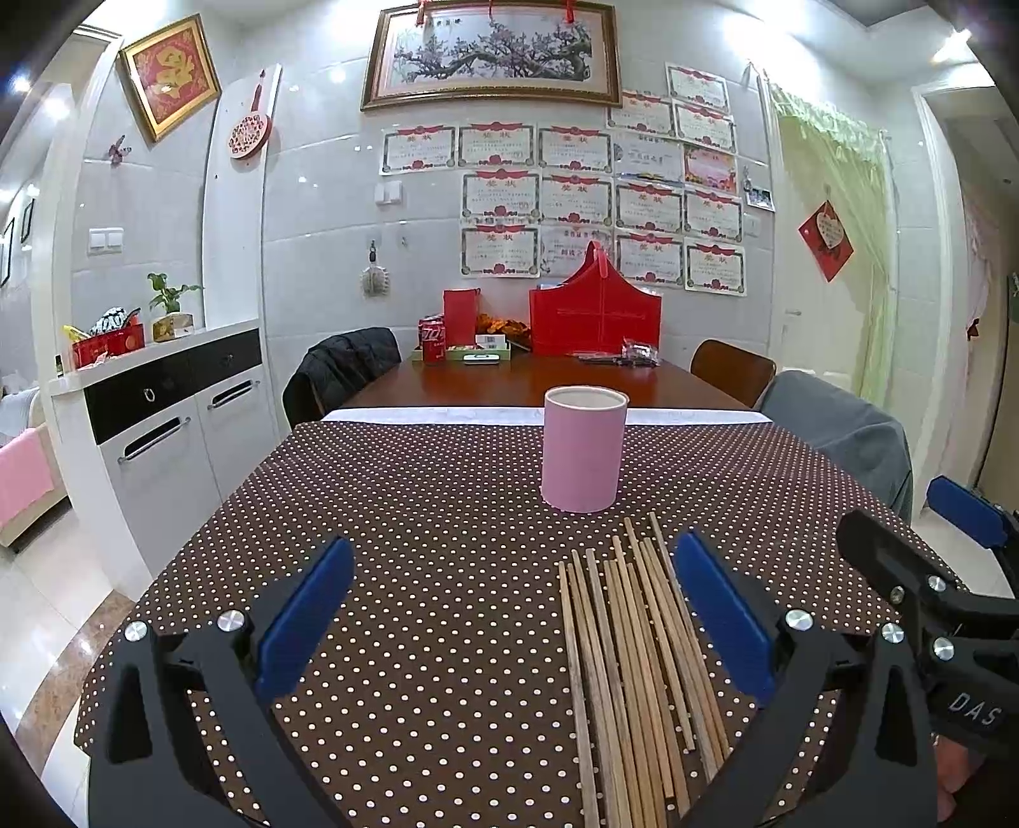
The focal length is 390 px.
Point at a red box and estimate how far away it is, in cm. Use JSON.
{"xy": [458, 303], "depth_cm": 120.2}
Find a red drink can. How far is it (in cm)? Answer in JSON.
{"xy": [433, 326], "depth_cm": 105.4}
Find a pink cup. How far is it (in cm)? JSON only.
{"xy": [585, 418], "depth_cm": 35.1}
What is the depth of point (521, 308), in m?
1.352
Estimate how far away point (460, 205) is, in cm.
122.0
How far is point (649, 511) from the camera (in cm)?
38.0
